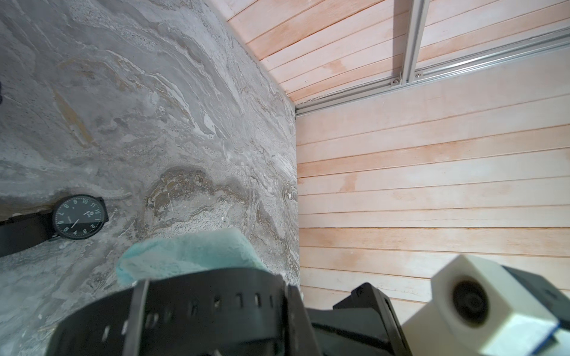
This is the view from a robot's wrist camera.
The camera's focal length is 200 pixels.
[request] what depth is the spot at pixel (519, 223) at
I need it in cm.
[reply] 52.8 centimeters.
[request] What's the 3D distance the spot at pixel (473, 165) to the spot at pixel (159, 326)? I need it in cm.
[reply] 77.0 centimeters.
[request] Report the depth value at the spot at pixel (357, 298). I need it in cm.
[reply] 16.5 centimeters.
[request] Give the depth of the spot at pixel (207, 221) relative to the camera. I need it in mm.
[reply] 331 millimeters.
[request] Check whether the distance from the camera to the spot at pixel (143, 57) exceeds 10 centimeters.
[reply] Yes.
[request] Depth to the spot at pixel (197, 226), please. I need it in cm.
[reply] 31.2 centimeters.
